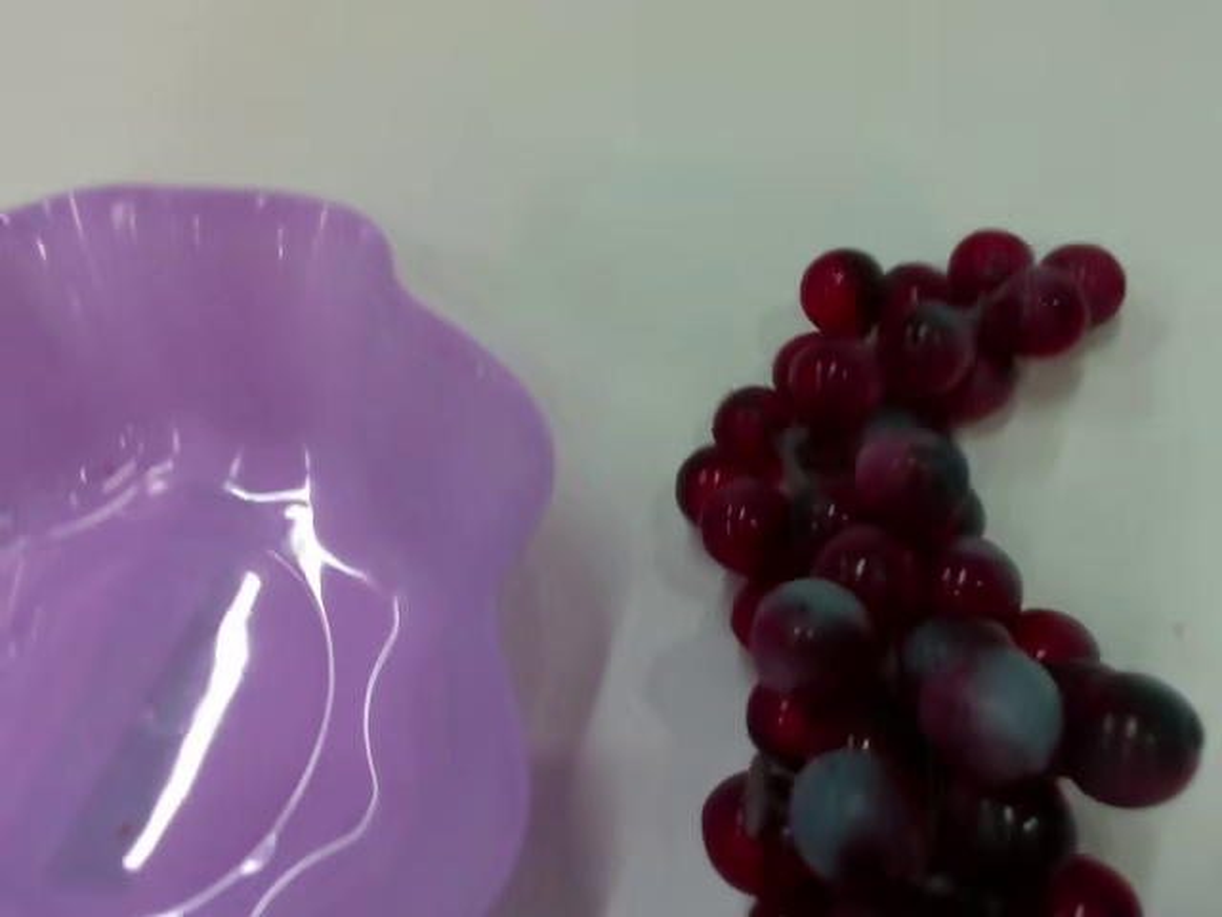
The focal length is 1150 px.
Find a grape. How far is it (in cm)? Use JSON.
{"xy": [842, 291], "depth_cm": 24.1}
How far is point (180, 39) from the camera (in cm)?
38.2
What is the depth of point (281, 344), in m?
0.265
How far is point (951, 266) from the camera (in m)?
0.247
